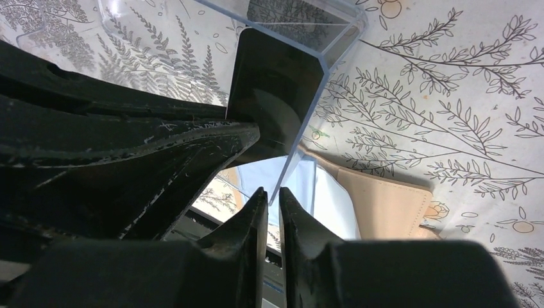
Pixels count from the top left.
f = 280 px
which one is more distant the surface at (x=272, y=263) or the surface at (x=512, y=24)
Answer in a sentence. It's the surface at (x=272, y=263).
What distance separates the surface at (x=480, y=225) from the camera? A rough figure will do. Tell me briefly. Depth: 170 mm.
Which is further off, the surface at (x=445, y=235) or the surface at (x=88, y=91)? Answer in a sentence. The surface at (x=445, y=235) is the farther one.
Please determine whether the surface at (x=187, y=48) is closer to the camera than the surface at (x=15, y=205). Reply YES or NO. NO.
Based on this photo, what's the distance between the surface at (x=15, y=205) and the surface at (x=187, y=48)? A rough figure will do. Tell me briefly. 159 mm
